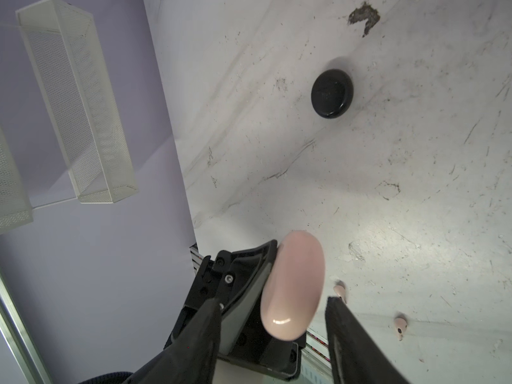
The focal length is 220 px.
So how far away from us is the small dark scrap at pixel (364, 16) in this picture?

21.6 centimeters

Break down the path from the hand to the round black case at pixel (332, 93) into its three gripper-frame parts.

Right 6.6 centimeters, up 6.9 centimeters and forward 19.3 centimeters

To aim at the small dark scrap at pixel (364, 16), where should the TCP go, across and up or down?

Right 9.2 centimeters and up 13.5 centimeters

